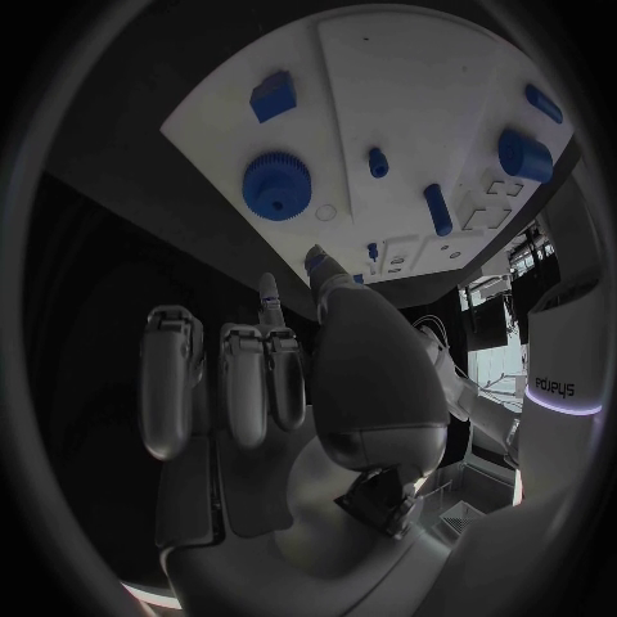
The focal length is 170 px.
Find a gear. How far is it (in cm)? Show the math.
Pixel: (277, 187)
Opposite edges: (277, 152), (277, 220)
Apparent size = 220 - 152 = 68 px
True size ~ 4.9 cm
Depth = focal length * true size / apparent size = 170 * 4.9 / 68 = 12.3 cm
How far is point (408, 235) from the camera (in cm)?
21.4
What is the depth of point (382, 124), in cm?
7.8
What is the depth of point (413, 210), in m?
0.15
